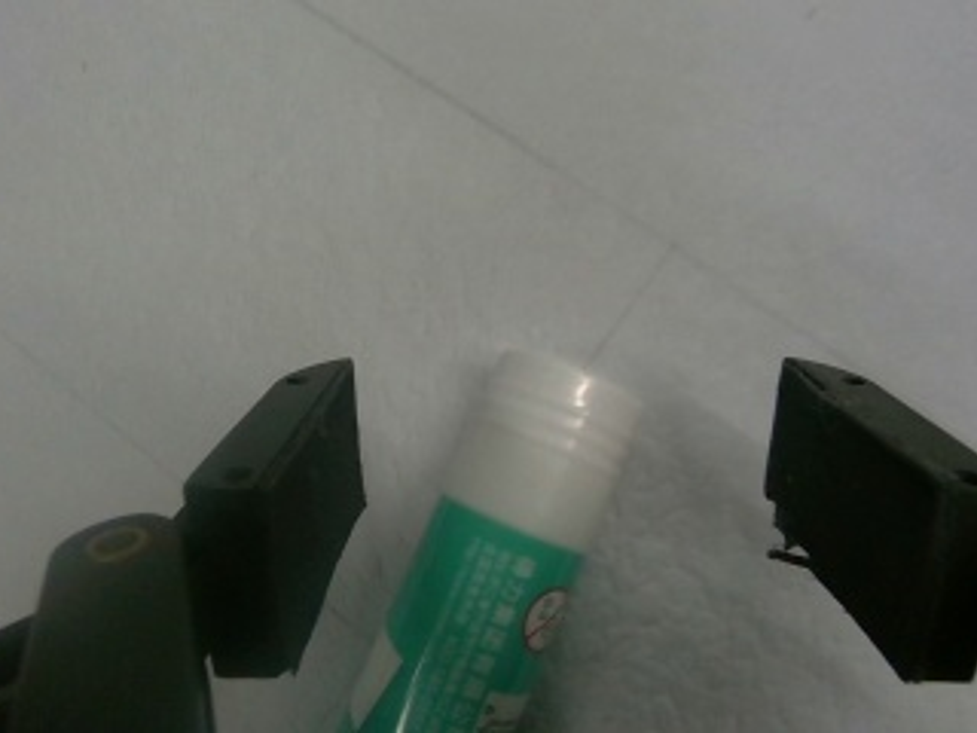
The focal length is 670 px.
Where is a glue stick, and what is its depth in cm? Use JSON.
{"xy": [450, 670], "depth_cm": 9.3}
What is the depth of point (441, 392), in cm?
12.7
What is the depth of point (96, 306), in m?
0.13
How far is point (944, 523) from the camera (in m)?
0.06
